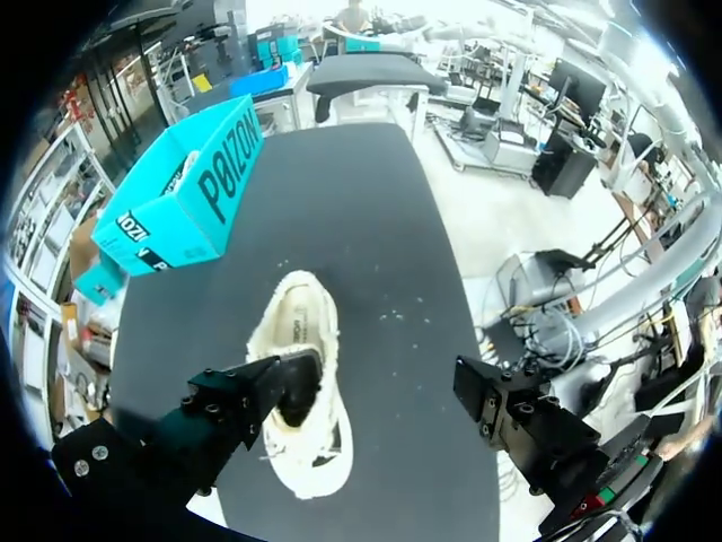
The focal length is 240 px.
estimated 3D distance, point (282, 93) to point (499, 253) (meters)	1.522
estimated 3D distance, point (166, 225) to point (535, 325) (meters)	1.180
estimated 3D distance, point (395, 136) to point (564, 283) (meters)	0.983
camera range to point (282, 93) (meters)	0.898
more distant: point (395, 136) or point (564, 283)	point (564, 283)
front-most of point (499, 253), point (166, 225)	point (166, 225)
